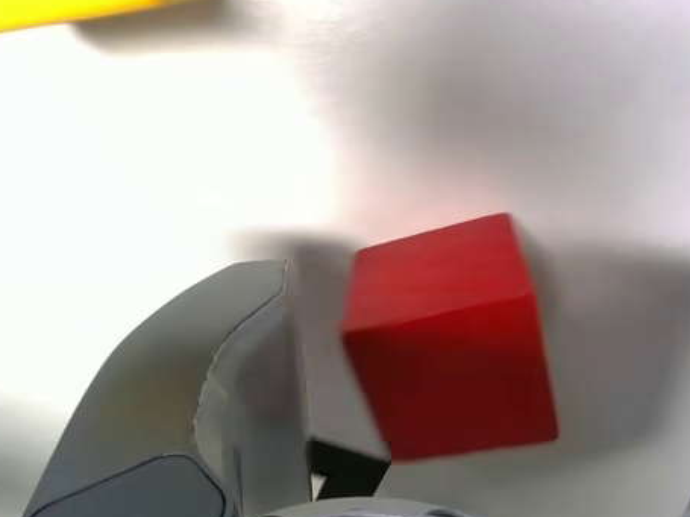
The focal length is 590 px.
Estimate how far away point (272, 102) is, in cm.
14.1
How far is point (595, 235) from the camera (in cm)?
14.5
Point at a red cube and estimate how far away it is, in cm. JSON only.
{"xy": [440, 326], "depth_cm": 11.8}
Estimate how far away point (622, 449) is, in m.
0.179
